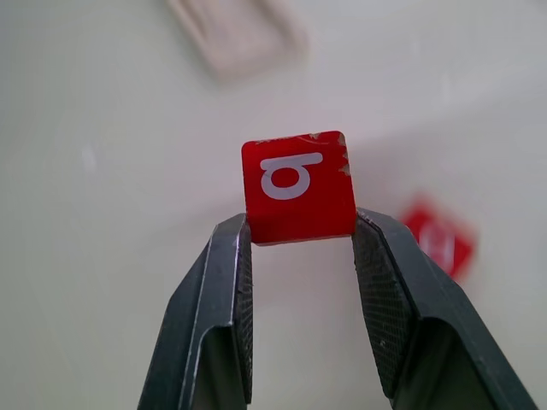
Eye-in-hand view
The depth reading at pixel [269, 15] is 20 centimetres.
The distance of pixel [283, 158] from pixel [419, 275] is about 5 centimetres.
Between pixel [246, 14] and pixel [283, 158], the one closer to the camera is pixel [283, 158].
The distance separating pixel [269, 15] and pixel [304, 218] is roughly 16 centimetres.
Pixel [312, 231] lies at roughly 10 centimetres from the camera.
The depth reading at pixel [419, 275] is 6 centimetres.
